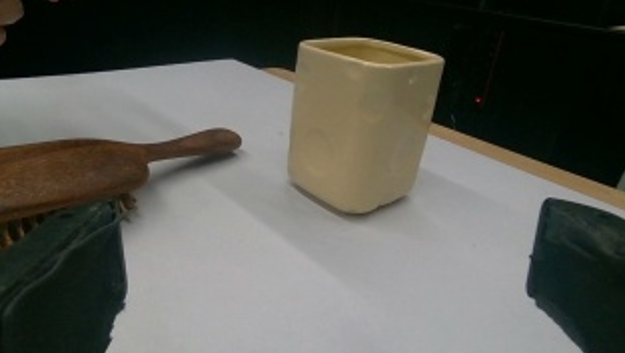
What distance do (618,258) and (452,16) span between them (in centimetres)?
124.6

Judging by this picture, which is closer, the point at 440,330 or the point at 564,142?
the point at 440,330

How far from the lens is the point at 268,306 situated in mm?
224

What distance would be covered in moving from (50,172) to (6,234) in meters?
0.041

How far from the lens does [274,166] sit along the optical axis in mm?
376

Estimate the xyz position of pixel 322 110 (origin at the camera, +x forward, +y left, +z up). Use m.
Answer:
(0.292, -0.006, 0.044)

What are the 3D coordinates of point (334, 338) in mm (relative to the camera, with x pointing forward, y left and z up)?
(210, -10, -79)

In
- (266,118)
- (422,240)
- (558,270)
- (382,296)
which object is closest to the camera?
(558,270)

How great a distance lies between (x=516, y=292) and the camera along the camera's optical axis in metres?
0.256

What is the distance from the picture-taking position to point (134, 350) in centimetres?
19.0

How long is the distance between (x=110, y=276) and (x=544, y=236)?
8.4cm

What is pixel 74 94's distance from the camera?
48.6cm

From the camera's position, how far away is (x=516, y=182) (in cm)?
40.0

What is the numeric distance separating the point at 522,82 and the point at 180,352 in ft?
6.035

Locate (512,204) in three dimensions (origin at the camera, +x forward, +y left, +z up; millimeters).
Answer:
(360, -161, -23)

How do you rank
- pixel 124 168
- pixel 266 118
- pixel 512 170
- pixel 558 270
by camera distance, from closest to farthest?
pixel 558 270 → pixel 124 168 → pixel 512 170 → pixel 266 118

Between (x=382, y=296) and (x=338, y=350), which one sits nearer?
(x=338, y=350)

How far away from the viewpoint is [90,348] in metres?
0.075

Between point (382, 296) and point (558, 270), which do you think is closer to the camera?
point (558, 270)

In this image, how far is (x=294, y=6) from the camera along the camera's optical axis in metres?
1.551

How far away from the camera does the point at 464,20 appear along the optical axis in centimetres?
116.9

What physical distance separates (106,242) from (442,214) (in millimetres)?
287

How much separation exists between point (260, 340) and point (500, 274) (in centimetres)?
15.6
